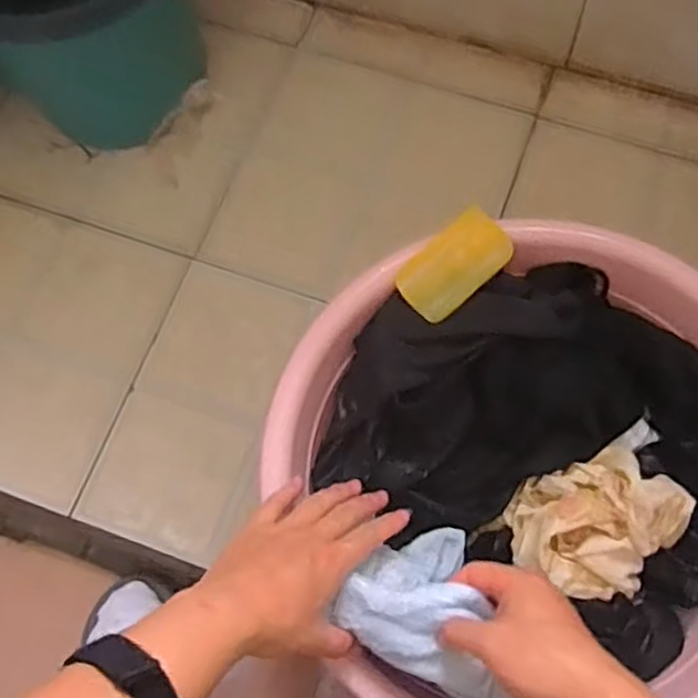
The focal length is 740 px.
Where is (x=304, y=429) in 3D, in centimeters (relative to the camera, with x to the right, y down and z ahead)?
(-3.5, 6.7, 59.7)

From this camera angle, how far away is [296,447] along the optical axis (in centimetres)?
58.2

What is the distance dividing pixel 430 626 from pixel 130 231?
558 millimetres

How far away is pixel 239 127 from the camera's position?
85.4 centimetres

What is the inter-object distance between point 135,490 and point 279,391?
0.819ft

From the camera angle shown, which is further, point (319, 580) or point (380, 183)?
point (380, 183)

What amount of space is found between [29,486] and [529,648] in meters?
0.538

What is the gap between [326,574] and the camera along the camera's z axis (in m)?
0.450

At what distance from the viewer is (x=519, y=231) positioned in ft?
2.206

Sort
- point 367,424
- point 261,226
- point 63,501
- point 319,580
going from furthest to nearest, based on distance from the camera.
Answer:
point 261,226, point 63,501, point 367,424, point 319,580

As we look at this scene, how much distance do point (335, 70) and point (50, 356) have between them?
457mm

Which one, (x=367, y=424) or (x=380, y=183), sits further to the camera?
(x=380, y=183)

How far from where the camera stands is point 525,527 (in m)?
0.556

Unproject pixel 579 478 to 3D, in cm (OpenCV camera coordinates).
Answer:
(17.7, 10.1, 55.1)

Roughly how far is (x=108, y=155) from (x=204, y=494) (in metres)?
0.401

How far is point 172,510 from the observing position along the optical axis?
73.1 centimetres

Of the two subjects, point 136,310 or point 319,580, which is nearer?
point 319,580

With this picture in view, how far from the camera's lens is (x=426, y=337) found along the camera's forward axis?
564 millimetres

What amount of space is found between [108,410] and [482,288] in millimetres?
406

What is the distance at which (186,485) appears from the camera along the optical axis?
29.06 inches

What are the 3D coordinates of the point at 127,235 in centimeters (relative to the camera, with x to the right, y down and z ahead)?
(-23.8, -11.9, 82.4)

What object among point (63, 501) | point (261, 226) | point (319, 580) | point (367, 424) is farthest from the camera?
point (261, 226)

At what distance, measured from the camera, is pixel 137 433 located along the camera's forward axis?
76.0cm
